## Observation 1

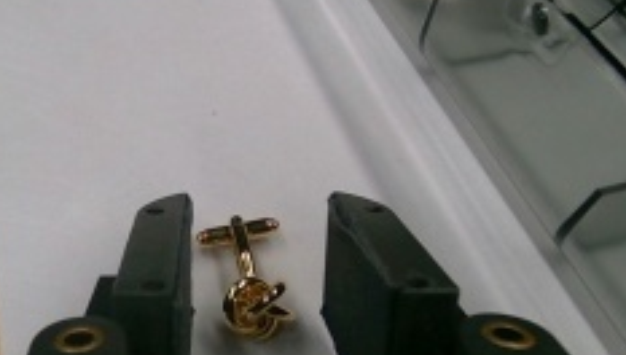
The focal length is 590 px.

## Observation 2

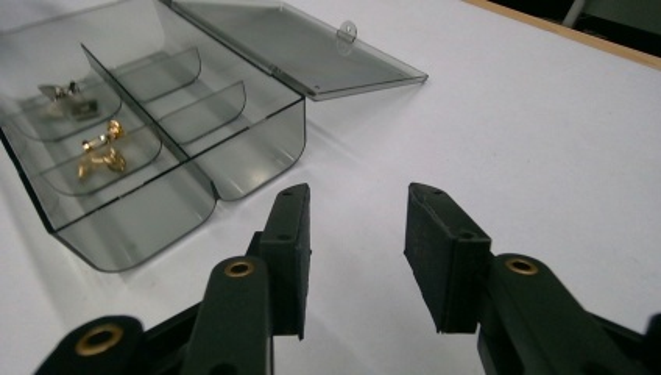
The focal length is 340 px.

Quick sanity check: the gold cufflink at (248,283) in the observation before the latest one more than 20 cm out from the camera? No
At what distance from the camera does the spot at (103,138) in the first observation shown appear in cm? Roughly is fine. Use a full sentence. Along the camera's viewing axis, the spot at (103,138) in the first observation shown is 13 cm out.
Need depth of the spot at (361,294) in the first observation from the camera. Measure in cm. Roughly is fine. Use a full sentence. The z-distance from the camera to the spot at (361,294) in the first observation is 8 cm.
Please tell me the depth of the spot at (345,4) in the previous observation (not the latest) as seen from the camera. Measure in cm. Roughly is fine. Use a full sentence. The spot at (345,4) in the previous observation (not the latest) appears at a camera distance of 18 cm.
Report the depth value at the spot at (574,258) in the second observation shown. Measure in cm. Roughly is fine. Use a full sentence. The spot at (574,258) in the second observation shown lies at roughly 17 cm from the camera.
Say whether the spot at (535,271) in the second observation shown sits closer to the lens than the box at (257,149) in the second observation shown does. Yes
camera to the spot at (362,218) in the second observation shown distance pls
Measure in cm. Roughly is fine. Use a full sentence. The camera depth at the spot at (362,218) in the second observation shown is 18 cm.
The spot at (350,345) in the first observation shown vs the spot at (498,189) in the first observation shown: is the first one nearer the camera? Yes
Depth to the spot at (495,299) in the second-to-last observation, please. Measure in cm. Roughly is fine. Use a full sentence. The spot at (495,299) in the second-to-last observation sits 13 cm from the camera.
